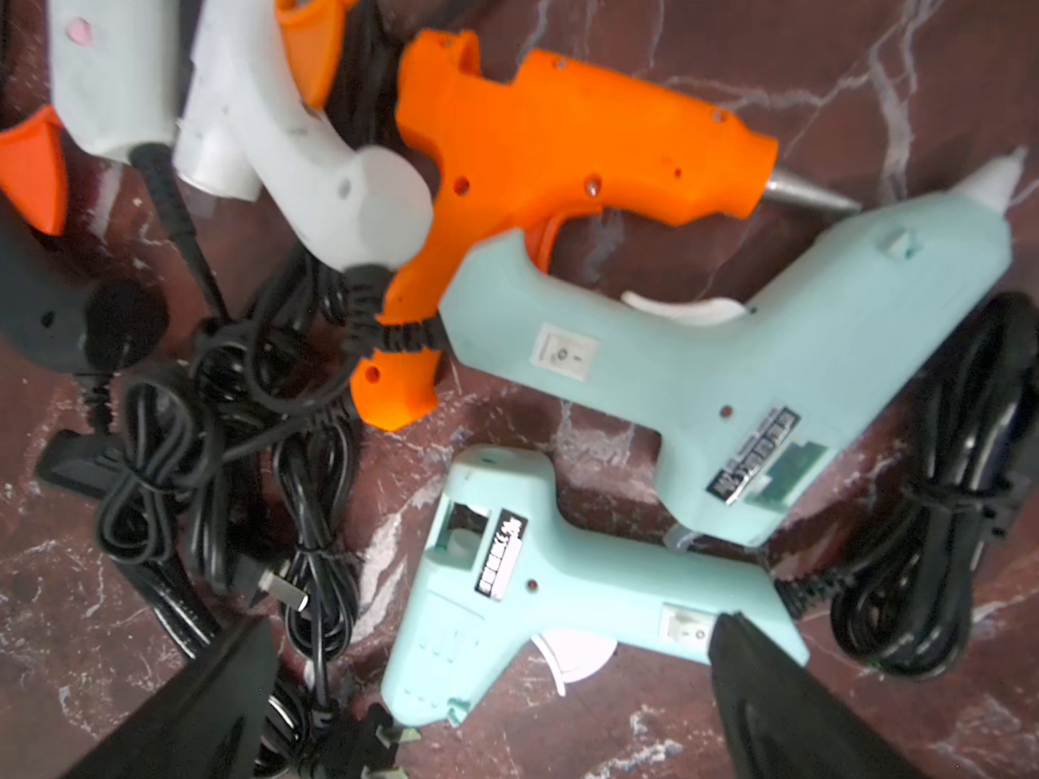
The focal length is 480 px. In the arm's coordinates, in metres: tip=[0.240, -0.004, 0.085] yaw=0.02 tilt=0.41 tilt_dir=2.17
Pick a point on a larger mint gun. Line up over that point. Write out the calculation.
Larger mint gun: at (742, 359)
Where the gripper would land: (532, 518)
Offset right in the image ~ 0.054 m
Offset up in the image ~ 0.049 m
Image right, in the arm's axes = (cos(yaw), sin(yaw)) = (cos(0.02), sin(0.02)) = (1.000, 0.020)
Image up, in the arm's axes = (-sin(yaw), cos(yaw)) = (-0.020, 1.000)
Move = offset right * image right + offset up * image up = 0.054 * (1.000, 0.020) + 0.049 * (-0.020, 1.000) = (0.053, 0.050) m
New position = tip + move = (0.240, -0.004) + (0.053, 0.050) = (0.293, 0.046) m
Length of the move = sqrt(0.053**2 + 0.050**2) = 0.073 m
Already lined up (within 0.02 m)? 0.073 >= 0.02, so no
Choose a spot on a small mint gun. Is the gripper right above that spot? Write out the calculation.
Small mint gun: at (556, 597)
Where the gripper would land: (532, 518)
Offset right in the image ~ 0.008 m
Offset up in the image ~ -0.024 m
Image right, in the arm's axes = (cos(yaw), sin(yaw)) = (cos(0.02), sin(0.02)) = (1.000, 0.020)
Image up, in the arm's axes = (-sin(yaw), cos(yaw)) = (-0.020, 1.000)
Move = offset right * image right + offset up * image up = 0.008 * (1.000, 0.020) + (-0.024) * (-0.020, 1.000) = (0.008, -0.024) m
New position = tip + move = (0.240, -0.004) + (0.008, -0.024) = (0.248, -0.028) m
Length of the move = sqrt(0.008**2 + (-0.024)**2) = 0.025 m
Lined up (within 0.02 m)? 0.025 >= 0.02, so no
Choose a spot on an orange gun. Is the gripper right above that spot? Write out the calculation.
Orange gun: at (556, 137)
Where the gripper would land: (532, 518)
Offset right in the image ~ 0.005 m
Offset up in the image ~ 0.103 m
Image right, in the arm's axes = (cos(yaw), sin(yaw)) = (cos(0.02), sin(0.02)) = (1.000, 0.020)
Image up, in the arm's axes = (-sin(yaw), cos(yaw)) = (-0.020, 1.000)
Move = offset right * image right + offset up * image up = 0.005 * (1.000, 0.020) + 0.103 * (-0.020, 1.000) = (0.003, 0.103) m
New position = tip + move = (0.240, -0.004) + (0.003, 0.103) = (0.243, 0.099) m
Length of the move = sqrt(0.003**2 + 0.103**2) = 0.103 m
Lined up (within 0.02 m)? 0.103 >= 0.02, so no
